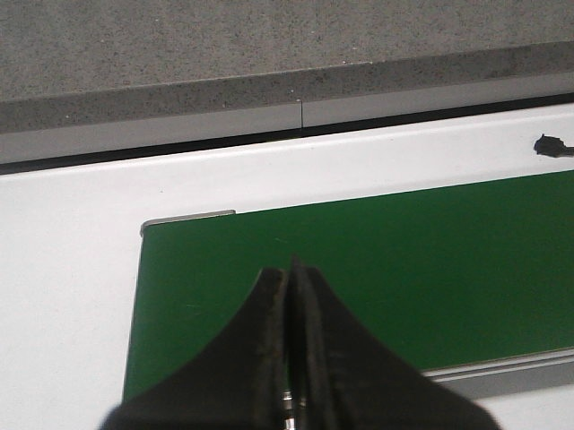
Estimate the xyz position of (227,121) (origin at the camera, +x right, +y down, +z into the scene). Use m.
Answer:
(-0.071, -0.087, 0.519)

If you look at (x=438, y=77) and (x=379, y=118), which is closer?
(x=438, y=77)

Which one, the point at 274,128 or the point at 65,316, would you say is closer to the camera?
the point at 65,316

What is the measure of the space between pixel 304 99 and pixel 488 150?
0.723ft

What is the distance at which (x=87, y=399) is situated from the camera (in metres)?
0.340

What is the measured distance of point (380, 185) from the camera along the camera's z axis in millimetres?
483

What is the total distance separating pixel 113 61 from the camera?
1.645 ft

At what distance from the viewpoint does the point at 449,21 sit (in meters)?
0.528

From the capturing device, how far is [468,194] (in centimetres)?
37.3

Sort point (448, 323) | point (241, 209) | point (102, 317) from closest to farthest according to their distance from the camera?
point (448, 323)
point (102, 317)
point (241, 209)

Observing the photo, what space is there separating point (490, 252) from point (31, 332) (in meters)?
0.381

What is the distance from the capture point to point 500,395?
32.6 cm

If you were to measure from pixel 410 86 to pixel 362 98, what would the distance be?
55 millimetres

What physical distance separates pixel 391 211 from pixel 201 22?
0.359m

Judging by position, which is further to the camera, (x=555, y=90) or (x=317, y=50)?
(x=555, y=90)

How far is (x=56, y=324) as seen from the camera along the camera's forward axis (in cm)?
38.3

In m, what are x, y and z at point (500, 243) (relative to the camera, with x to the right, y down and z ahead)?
(0.162, 0.037, 0.338)

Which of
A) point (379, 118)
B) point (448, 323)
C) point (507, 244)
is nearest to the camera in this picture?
point (448, 323)

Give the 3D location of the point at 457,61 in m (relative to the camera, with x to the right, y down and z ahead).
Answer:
(0.188, -0.148, 0.489)

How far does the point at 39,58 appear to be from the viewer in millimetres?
514

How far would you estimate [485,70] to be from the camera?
19.80 inches

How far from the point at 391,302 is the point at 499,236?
0.106 meters

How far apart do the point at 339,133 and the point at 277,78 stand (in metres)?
0.117
